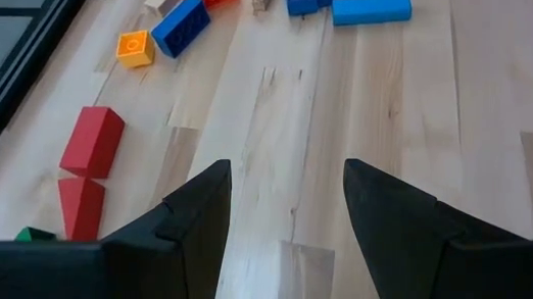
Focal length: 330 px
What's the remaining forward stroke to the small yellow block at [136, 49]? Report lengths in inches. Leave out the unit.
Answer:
10.3
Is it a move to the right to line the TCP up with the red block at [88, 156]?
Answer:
No.
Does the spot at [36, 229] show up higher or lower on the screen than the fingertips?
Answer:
Lower.
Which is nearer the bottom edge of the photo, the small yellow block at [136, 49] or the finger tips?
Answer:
The finger tips.
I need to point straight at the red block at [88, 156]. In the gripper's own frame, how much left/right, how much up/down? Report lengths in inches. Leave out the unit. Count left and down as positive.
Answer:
[6.2, 2.9]
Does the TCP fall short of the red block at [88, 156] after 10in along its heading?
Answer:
No.
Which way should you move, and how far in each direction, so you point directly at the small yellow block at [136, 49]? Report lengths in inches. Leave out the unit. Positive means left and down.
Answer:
[5.5, -0.2]
